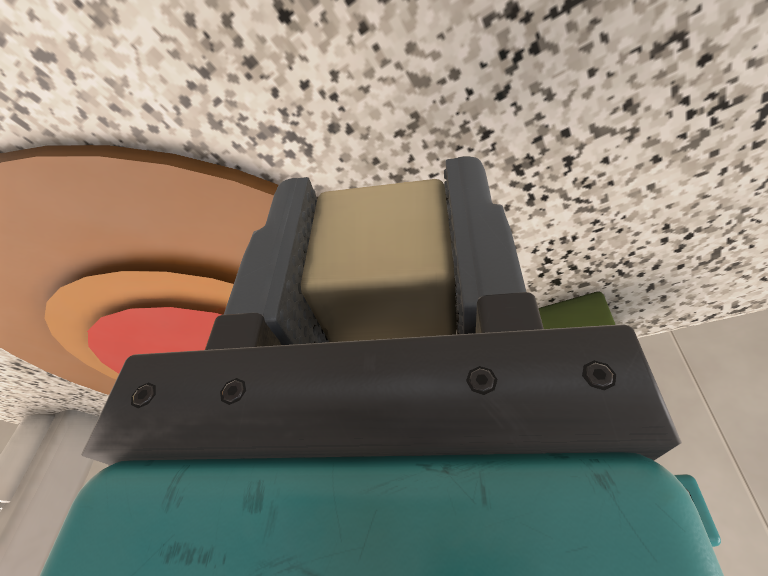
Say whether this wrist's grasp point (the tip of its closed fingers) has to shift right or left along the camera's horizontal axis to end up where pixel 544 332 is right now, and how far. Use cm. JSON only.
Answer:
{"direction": "right", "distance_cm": 2.7}

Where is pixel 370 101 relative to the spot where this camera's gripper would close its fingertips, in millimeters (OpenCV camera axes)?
(-6, -46, 17)

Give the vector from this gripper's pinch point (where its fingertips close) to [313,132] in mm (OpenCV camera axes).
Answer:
(-29, -39, 28)

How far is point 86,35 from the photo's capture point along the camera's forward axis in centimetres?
13.0

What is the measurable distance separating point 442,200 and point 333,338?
0.052m

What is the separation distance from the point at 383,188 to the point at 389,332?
4.3 cm

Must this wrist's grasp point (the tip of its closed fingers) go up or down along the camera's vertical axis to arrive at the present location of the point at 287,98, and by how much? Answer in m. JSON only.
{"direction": "up", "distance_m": 0.047}

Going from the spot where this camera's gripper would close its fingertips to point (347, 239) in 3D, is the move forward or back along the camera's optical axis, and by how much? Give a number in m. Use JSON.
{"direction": "back", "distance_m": 0.024}

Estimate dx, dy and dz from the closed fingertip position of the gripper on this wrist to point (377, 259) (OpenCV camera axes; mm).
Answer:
(-2, 17, -30)

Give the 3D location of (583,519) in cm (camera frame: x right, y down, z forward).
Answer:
(2.5, 2.9, 4.8)

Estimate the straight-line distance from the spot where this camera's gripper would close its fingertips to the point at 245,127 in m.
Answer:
0.074

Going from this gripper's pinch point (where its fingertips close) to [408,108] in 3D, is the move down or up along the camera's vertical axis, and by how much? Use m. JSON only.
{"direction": "up", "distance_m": 0.044}

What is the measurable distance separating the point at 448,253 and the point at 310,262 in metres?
0.036

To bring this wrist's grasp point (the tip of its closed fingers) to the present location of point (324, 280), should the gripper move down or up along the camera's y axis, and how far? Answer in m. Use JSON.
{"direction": "down", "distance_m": 0.023}

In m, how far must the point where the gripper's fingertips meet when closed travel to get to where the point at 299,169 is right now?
0.063

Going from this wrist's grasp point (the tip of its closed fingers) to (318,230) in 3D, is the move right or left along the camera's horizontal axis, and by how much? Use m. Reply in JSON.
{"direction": "left", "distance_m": 0.019}

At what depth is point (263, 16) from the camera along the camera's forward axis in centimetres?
12.4

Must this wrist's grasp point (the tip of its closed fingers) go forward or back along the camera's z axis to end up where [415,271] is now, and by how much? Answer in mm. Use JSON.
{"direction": "back", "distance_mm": 34}

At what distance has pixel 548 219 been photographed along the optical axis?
0.628 feet

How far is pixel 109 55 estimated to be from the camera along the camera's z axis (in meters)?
0.135
